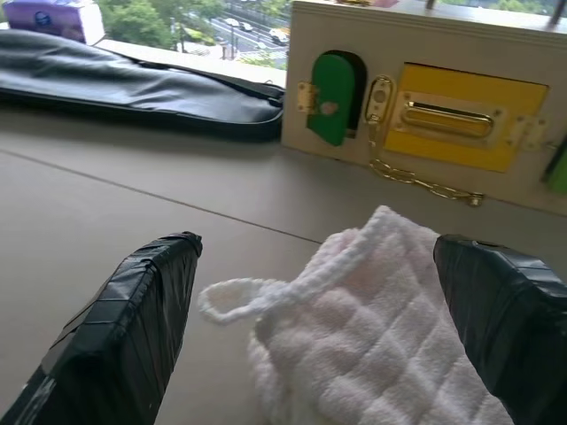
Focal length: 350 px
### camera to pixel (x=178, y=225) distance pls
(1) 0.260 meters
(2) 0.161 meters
(1) 0.260 meters

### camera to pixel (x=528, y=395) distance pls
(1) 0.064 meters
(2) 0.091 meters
(1) 0.064 meters

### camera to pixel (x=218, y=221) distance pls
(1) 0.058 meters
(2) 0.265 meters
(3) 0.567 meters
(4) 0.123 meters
(2) 0.265 meters

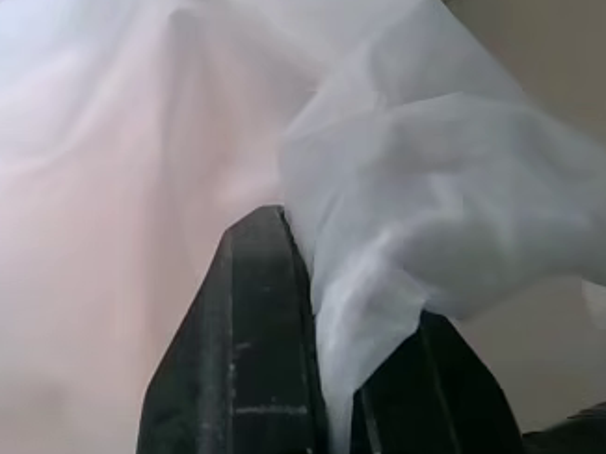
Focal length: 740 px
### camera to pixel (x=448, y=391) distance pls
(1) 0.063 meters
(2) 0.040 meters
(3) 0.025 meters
(1) 0.063 meters

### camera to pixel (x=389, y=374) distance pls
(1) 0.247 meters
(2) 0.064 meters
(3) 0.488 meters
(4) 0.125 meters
(2) 0.064 meters

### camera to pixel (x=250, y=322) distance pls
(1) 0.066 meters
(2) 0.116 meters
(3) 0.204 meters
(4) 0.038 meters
(1) 0.066 meters

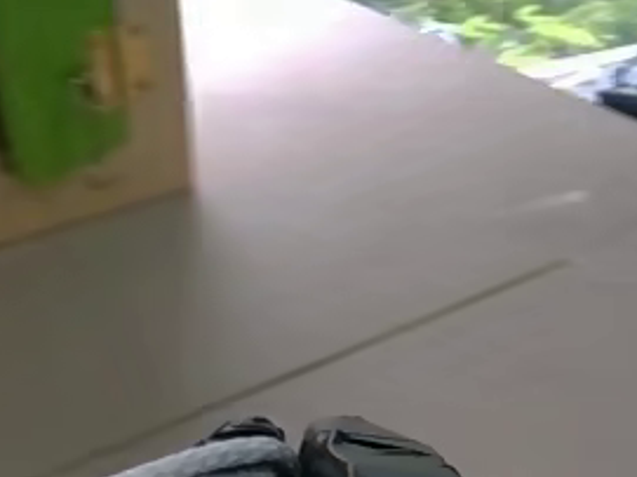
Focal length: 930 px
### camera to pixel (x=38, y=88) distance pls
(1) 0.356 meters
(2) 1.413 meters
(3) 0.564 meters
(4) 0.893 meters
(1) 0.356 meters

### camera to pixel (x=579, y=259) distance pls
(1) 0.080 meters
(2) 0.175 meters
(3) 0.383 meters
(3) 0.383 meters

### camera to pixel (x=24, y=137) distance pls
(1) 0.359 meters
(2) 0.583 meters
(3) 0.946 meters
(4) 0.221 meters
(1) 0.359 meters

